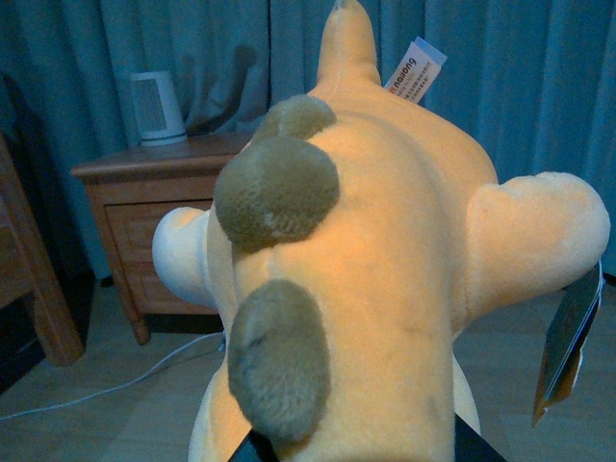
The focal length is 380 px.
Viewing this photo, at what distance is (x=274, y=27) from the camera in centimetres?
100.4

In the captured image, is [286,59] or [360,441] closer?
[360,441]

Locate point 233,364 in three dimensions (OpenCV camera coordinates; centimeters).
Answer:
(-1.3, 2.2, 6.6)

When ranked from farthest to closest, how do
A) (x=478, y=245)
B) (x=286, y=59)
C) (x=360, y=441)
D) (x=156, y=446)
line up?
(x=286, y=59) → (x=156, y=446) → (x=478, y=245) → (x=360, y=441)

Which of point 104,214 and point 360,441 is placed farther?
point 104,214

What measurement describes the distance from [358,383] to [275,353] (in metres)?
0.015

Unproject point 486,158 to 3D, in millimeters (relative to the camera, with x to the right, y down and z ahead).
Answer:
(67, -29, 144)

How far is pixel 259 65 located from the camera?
1049 millimetres

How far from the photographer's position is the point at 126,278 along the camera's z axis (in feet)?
3.210

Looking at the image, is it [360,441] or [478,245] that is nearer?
[360,441]

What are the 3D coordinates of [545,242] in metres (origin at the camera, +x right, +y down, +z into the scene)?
(0.078, 0.002, 0.125)

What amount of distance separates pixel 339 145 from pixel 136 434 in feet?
2.945

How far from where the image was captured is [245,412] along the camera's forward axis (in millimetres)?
63

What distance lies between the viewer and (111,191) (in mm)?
889

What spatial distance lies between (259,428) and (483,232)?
9.6 cm

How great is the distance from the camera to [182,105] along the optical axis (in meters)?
1.119

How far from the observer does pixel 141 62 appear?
1094 millimetres

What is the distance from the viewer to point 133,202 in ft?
2.918

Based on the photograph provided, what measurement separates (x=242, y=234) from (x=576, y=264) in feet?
0.373

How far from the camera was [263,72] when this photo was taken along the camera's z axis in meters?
1.056

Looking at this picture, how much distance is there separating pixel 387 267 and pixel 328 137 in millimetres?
34

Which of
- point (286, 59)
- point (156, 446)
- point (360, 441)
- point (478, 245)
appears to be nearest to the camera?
point (360, 441)
